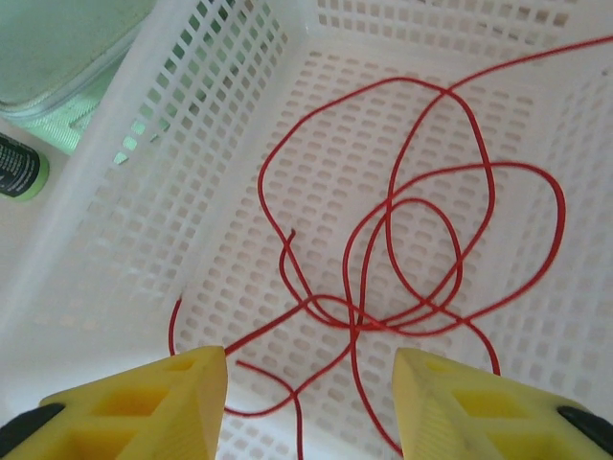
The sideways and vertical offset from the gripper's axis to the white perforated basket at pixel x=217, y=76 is 6.0 cm to the left and 5.2 cm up.
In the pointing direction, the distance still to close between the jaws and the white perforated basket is 19.4 cm.
